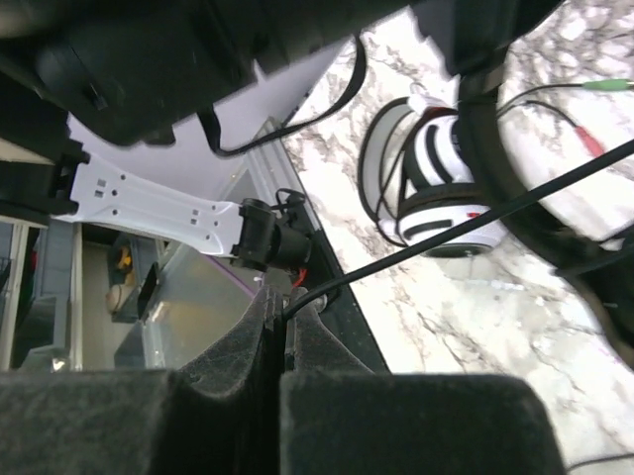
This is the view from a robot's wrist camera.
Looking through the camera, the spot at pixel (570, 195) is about 39 centimetres away.
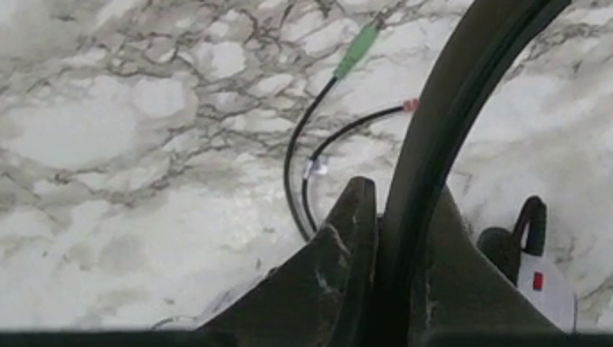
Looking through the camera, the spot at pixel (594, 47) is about 40 centimetres away.
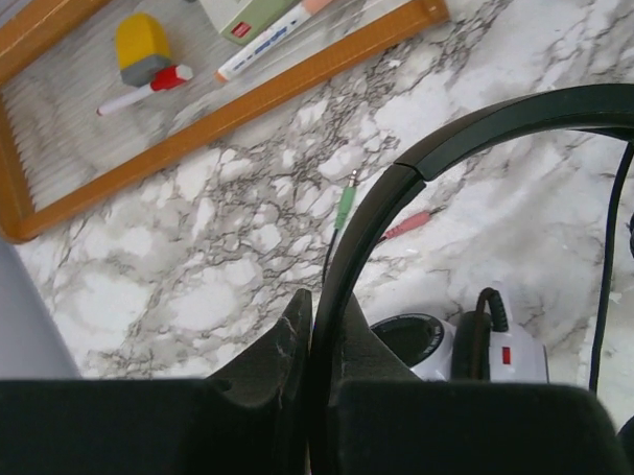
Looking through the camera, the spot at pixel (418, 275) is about 34 centimetres away.
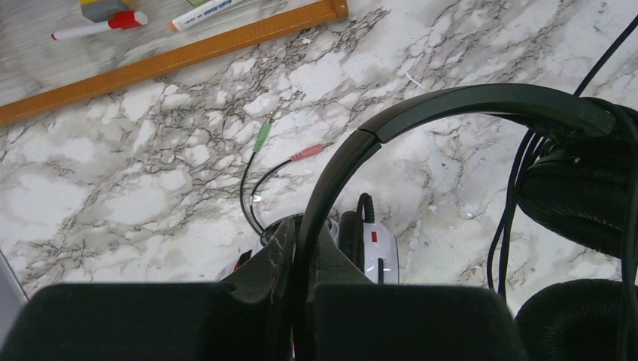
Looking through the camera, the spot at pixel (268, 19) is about 33 centimetres away.
